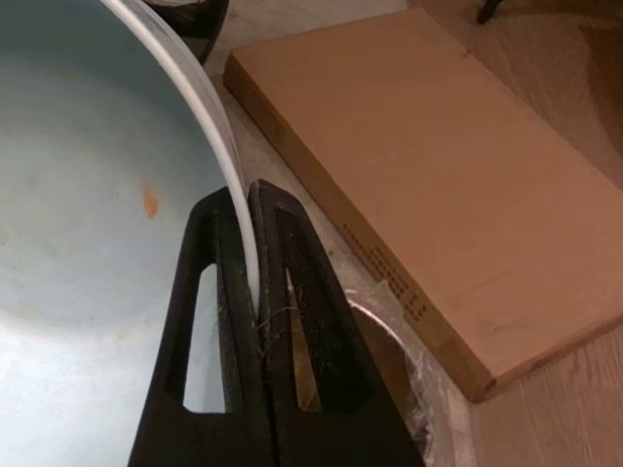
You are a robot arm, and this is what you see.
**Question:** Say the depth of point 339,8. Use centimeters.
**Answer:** approximately 140.3cm

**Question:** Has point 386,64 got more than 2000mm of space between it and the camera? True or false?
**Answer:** false

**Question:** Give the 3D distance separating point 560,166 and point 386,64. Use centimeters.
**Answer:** approximately 34.0cm

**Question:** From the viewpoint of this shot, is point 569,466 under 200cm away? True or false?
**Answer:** true

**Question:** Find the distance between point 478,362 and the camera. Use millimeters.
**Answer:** approximately 896mm

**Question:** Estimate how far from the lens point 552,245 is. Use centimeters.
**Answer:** approximately 104.7cm

